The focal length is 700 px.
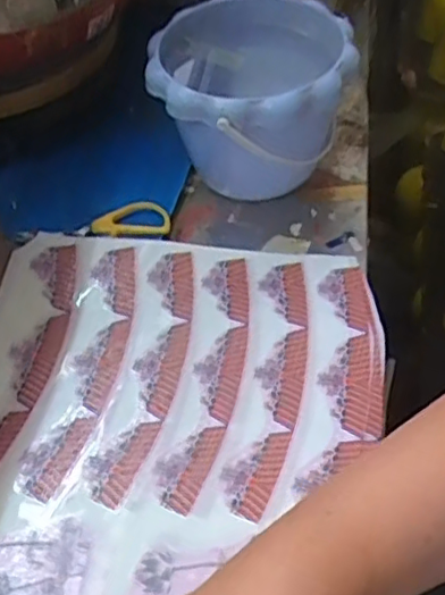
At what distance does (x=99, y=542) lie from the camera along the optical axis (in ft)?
1.333

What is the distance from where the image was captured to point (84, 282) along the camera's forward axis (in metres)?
0.538

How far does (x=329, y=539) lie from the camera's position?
0.284m

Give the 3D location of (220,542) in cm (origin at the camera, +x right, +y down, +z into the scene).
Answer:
(-0.1, 14.2, 40.2)

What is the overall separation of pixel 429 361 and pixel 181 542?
720 millimetres

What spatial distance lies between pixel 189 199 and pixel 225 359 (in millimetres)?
169

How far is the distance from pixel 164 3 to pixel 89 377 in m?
0.384

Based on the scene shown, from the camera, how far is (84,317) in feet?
1.710

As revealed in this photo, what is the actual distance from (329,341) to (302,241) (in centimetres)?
9.8

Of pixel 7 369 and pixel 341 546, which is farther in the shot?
pixel 7 369

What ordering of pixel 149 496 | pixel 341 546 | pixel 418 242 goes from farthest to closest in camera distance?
1. pixel 418 242
2. pixel 149 496
3. pixel 341 546

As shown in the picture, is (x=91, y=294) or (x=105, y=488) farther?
(x=91, y=294)

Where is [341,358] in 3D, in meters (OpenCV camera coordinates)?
(0.082, 0.042, 0.479)

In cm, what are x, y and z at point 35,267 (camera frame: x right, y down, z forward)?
(-14.3, -2.3, 54.4)

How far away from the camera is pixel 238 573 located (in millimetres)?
278

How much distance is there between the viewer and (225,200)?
587mm

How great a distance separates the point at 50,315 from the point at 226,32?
26.5 centimetres

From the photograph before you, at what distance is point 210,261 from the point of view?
0.542m

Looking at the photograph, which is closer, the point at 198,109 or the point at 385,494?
the point at 385,494

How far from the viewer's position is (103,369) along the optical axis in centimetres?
49.2

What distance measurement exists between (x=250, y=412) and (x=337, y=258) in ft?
0.486

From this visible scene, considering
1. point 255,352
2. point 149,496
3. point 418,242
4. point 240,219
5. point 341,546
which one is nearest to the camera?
point 341,546

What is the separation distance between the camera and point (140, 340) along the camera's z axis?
1.658ft
